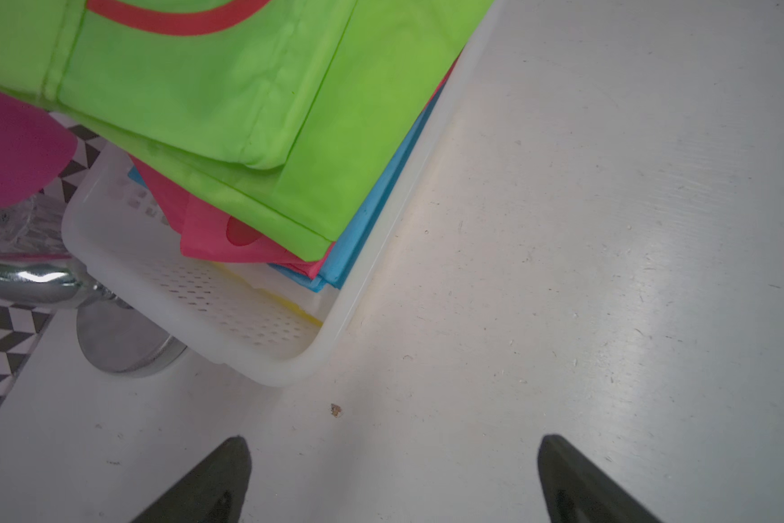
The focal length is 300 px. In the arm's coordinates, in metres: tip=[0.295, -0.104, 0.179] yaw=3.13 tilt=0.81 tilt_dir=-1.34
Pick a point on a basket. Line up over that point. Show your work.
Basket: at (289, 374)
Going straight down, the gripper lands at: (414, 391)
Gap right in the image ≈ -0.063 m
Gap up in the image ≈ 0.014 m
Image right, in the arm's axes = (cos(yaw), sin(yaw)) = (cos(3.13), sin(3.13)) = (-1.000, 0.012)
Image up, in the arm's axes = (-sin(yaw), cos(yaw)) = (-0.012, -1.000)
Move = gap right · image right + gap up · image up = -0.063 · (-1.000, 0.012) + 0.014 · (-0.012, -1.000) = (0.063, -0.015) m
Goal = tip + move = (0.295, -0.104) + (0.063, -0.015) = (0.358, -0.119) m
Length of the move = √(0.063² + (-0.015)²) = 0.065 m
Already lined up (within 0.02 m)? 0.065 ≥ 0.02, so no
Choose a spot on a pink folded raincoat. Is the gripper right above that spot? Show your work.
Pink folded raincoat: at (220, 247)
Going straight down, the gripper lands at: (414, 391)
Gap right in the image ≈ -0.102 m
Gap up in the image ≈ 0.084 m
Image right, in the arm's axes = (cos(yaw), sin(yaw)) = (cos(3.13), sin(3.13)) = (-1.000, 0.012)
Image up, in the arm's axes = (-sin(yaw), cos(yaw)) = (-0.012, -1.000)
Move = gap right · image right + gap up · image up = -0.102 · (-1.000, 0.012) + 0.084 · (-0.012, -1.000) = (0.101, -0.085) m
Goal = tip + move = (0.295, -0.104) + (0.101, -0.085) = (0.396, -0.189) m
Length of the move = √(0.101² + (-0.085)²) = 0.132 m
Lined up (within 0.02 m)? 0.132 ≥ 0.02, so no
